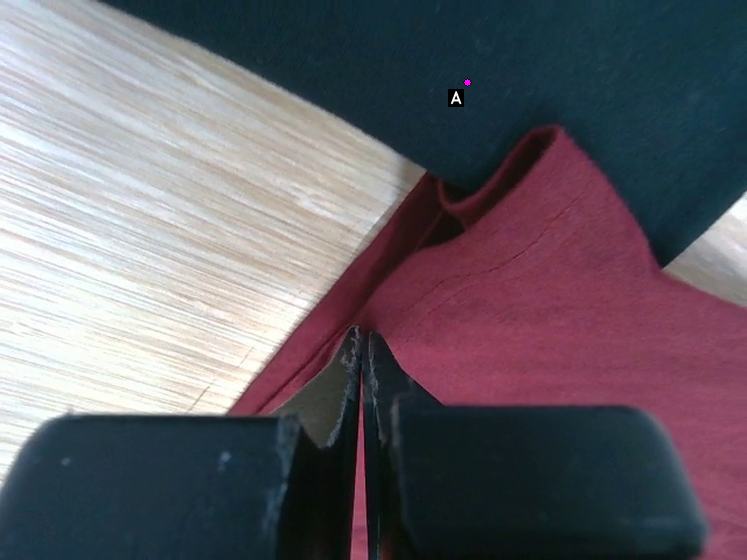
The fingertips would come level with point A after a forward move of 1.0 inches.
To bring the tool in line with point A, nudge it right.
